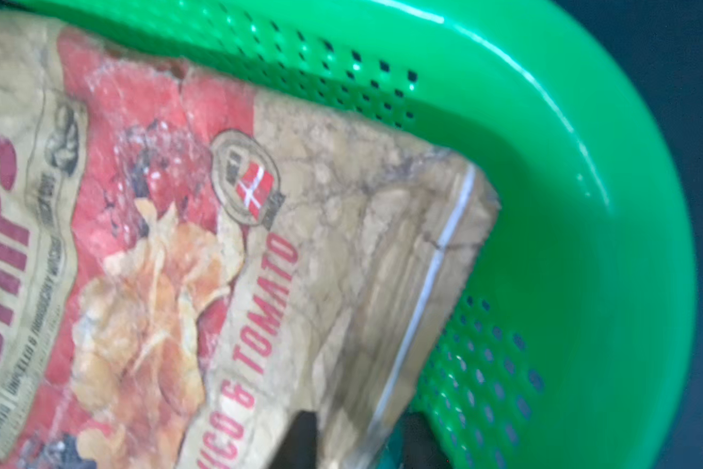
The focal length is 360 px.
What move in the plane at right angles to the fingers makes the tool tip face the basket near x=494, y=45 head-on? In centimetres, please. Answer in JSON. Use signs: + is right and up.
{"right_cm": 2.8, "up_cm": 8.6}
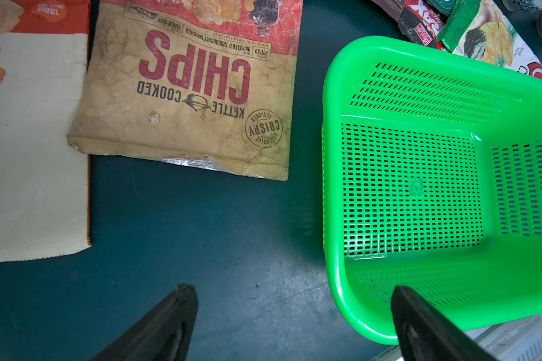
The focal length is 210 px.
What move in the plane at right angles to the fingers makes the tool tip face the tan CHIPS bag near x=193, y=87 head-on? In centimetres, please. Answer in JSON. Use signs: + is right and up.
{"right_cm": -11.0, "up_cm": 7.1}
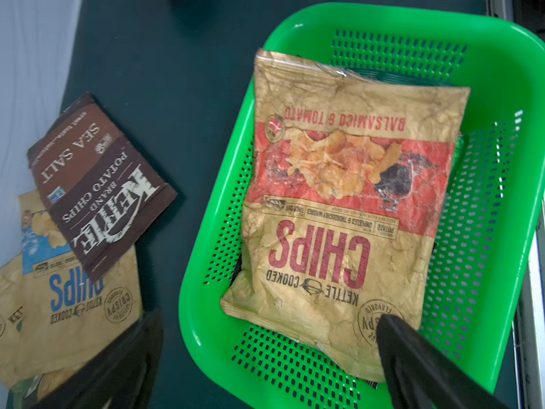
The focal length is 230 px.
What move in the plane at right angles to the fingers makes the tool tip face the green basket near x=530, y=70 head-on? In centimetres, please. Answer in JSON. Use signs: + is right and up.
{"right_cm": 22.0, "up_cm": 9.2}
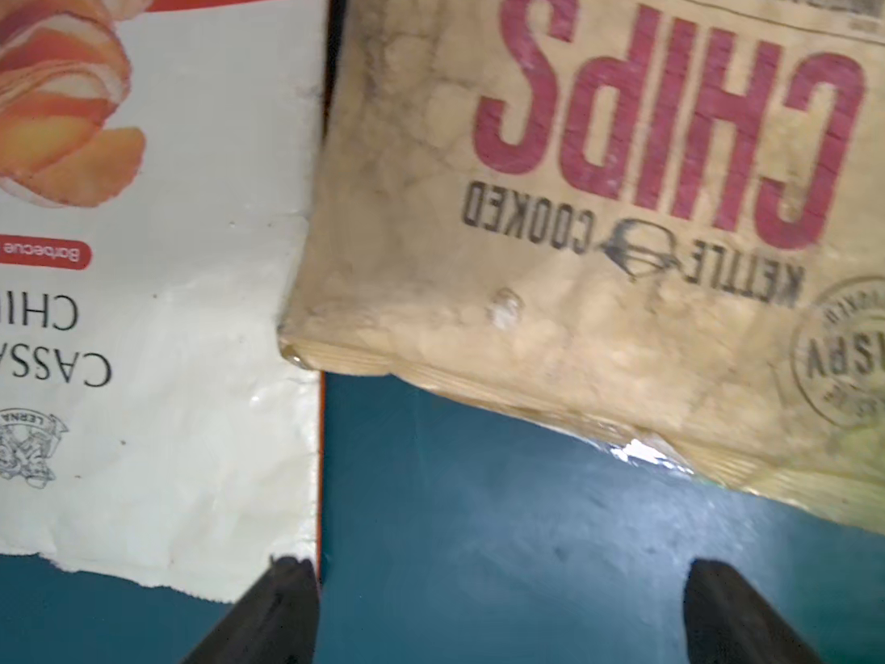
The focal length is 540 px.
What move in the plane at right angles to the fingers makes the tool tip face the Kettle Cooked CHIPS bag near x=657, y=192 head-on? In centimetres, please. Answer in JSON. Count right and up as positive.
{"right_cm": 4.6, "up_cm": 3.9}
